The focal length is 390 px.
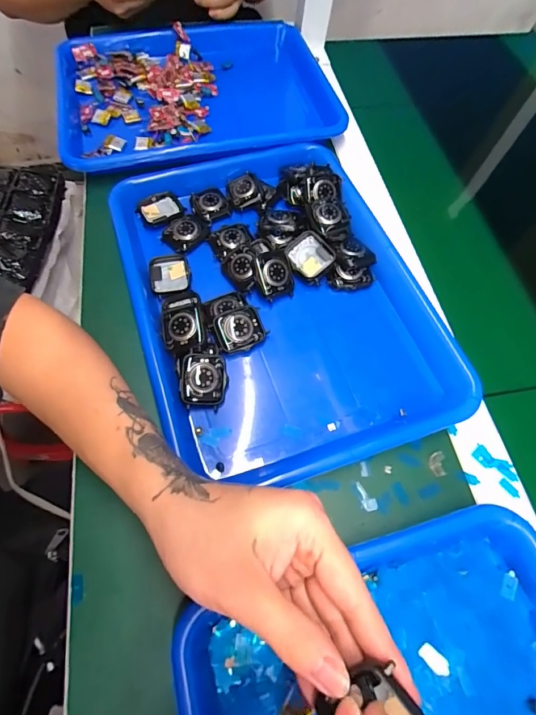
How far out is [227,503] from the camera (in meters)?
0.210

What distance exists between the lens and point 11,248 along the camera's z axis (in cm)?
48.2

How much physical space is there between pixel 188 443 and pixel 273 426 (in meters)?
0.070

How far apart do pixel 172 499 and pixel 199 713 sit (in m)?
0.133

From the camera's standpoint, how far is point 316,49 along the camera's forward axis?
53.9 centimetres

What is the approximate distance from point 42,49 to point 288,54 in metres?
0.719

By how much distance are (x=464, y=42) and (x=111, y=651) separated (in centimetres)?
88.7

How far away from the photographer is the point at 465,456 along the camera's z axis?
33.5cm

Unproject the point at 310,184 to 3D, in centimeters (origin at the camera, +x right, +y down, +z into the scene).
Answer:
(4.2, -17.7, 39.1)

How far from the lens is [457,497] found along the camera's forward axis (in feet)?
1.058

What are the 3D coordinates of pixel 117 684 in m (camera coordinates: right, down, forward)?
(-0.096, 0.205, 0.260)

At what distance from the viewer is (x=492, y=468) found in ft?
1.091

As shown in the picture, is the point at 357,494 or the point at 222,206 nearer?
the point at 357,494

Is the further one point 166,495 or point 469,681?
point 469,681

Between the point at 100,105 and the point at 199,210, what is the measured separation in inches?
8.76

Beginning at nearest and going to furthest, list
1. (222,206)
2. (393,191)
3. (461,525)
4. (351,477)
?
(461,525)
(351,477)
(222,206)
(393,191)

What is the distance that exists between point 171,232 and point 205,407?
0.185 meters

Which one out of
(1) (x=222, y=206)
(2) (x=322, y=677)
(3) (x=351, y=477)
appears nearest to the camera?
(2) (x=322, y=677)

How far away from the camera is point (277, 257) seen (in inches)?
14.29

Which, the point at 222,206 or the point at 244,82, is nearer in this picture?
the point at 222,206

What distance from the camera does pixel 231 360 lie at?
1.134 ft

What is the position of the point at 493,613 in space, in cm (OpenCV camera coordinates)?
(14.9, 16.9, 28.8)

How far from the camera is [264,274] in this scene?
1.175 feet
